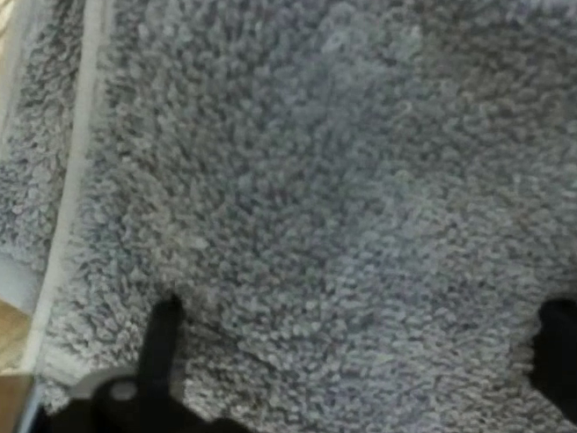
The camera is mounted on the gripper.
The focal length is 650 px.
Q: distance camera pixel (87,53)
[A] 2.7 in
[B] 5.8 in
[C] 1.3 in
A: B
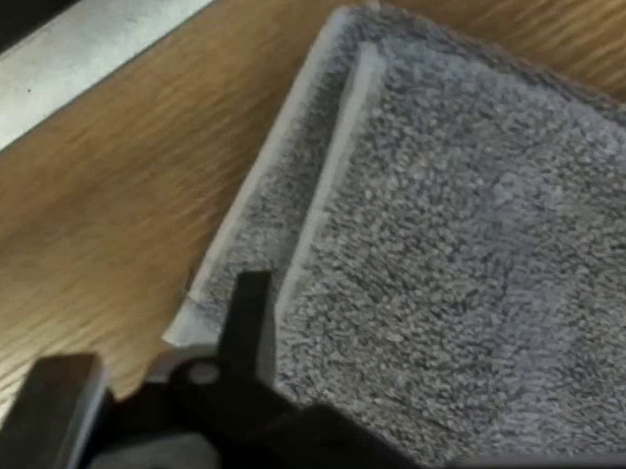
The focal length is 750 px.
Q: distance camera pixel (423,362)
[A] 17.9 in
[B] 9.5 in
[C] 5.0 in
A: B
